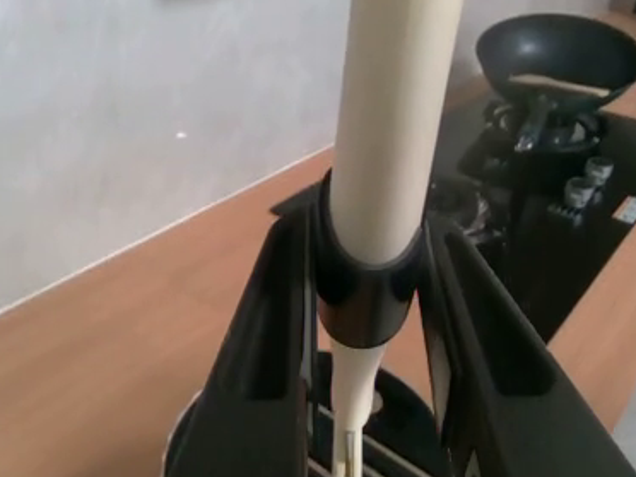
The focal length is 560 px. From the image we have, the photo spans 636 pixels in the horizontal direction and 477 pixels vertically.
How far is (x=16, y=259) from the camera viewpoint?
2.159 feet

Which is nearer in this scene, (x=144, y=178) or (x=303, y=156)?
(x=144, y=178)

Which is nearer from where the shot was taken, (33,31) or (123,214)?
(33,31)

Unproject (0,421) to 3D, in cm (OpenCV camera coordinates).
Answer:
(-29.1, 16.8, 50.1)

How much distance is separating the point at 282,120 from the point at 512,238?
41.8 cm

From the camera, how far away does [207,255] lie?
2.418 ft

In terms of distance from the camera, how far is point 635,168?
969mm

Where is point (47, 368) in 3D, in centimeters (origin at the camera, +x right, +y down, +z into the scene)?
(-27.4, 13.1, 55.4)

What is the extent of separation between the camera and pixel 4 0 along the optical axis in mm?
540

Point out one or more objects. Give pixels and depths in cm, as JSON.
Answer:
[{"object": "dark frying pan", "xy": [563, 53], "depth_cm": 113.6}]

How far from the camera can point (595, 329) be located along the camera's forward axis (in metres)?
0.642

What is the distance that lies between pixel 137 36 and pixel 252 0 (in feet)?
0.626

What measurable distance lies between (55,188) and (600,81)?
0.981m

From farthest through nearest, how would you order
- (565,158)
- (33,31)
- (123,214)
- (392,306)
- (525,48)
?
(525,48) > (565,158) > (123,214) > (33,31) > (392,306)

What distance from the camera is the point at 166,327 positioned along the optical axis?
0.610 m

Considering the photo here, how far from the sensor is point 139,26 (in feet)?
2.168

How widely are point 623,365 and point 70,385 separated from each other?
22.54 inches

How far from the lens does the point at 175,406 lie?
51.8 cm
